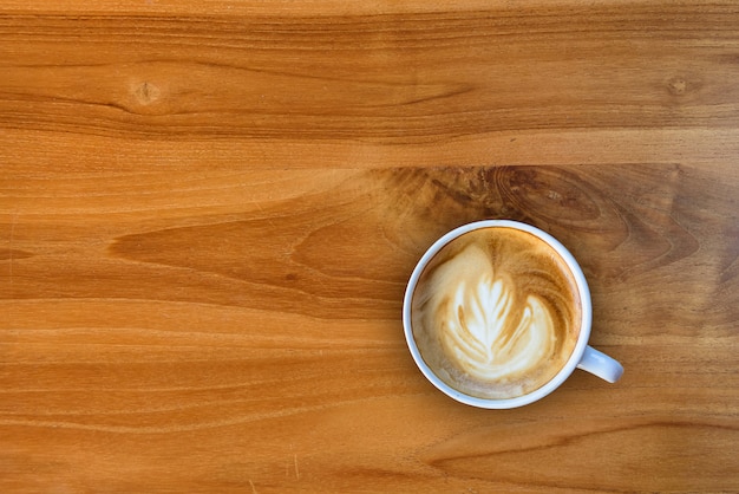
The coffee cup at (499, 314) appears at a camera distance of 23.8 in.
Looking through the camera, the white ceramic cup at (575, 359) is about 23.2 in away.
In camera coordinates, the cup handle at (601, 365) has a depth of 23.1 in.
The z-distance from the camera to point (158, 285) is 24.9 in.
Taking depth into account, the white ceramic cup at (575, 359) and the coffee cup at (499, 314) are 1.8 in apart.
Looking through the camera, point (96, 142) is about 25.1 in away.
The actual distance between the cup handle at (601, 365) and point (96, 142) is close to 11.4 in.
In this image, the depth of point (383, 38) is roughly 24.7 in.
